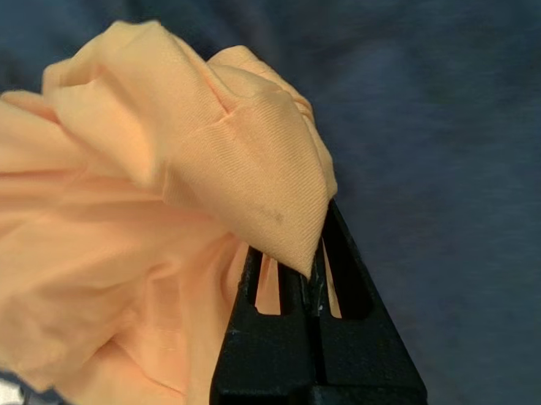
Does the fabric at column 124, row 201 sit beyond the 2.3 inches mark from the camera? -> Yes
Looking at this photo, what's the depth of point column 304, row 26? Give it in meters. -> About 0.183 meters
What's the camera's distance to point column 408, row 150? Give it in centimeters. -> About 18.3 centimeters
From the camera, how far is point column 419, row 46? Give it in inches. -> About 6.7 inches
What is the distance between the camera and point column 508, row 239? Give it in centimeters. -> About 17.8 centimeters
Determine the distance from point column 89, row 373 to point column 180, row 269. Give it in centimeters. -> About 6.4 centimeters
